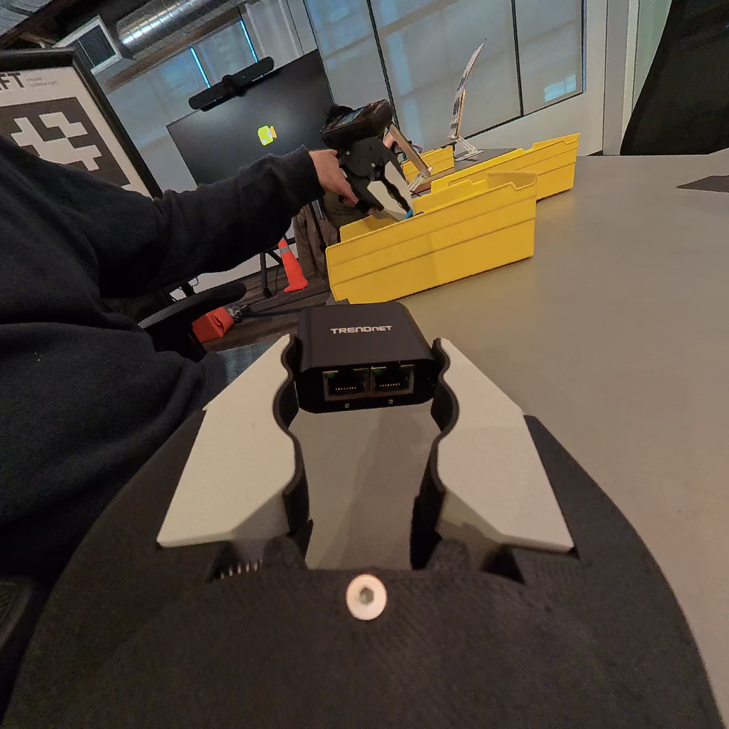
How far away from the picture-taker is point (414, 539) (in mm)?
178

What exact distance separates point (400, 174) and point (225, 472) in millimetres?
582

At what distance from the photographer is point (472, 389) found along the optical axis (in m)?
0.101

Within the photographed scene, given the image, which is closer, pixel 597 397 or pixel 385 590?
pixel 385 590

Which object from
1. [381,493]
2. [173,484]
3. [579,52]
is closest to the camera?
[173,484]

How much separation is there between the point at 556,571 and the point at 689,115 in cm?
147.3

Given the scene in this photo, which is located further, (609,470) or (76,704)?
(609,470)

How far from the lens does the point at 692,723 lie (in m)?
0.041

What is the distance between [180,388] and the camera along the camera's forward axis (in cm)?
33.9

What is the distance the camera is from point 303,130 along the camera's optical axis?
333.5 cm

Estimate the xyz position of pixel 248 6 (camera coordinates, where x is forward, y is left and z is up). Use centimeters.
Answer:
(378.3, 130.0, 399.7)

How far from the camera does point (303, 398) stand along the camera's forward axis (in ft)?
0.388

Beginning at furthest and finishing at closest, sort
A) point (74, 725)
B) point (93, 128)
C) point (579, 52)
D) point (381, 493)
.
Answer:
point (579, 52), point (93, 128), point (381, 493), point (74, 725)

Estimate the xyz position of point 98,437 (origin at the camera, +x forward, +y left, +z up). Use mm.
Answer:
(247, 201, -56)

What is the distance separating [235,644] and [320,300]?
3205mm

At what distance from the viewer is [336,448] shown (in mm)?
262

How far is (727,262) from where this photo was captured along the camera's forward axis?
30.1 cm

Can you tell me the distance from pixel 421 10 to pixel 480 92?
108.2cm

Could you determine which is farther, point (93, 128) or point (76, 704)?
point (93, 128)

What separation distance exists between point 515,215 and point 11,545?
55.3cm

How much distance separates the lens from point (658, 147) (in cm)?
106.9

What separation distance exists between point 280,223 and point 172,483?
1.828ft

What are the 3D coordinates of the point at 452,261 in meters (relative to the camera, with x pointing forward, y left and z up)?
(0.460, -0.121, 0.142)
